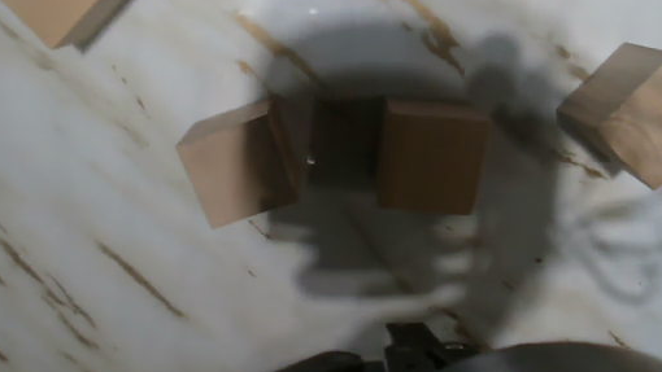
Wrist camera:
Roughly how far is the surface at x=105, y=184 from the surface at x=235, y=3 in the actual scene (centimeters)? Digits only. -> 15.9
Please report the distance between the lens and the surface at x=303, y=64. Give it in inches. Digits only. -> 15.4
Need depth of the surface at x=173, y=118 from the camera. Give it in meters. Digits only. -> 0.402
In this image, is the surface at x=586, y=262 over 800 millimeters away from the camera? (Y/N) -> N.
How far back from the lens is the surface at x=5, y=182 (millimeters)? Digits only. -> 416
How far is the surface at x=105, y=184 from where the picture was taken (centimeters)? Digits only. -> 41.8
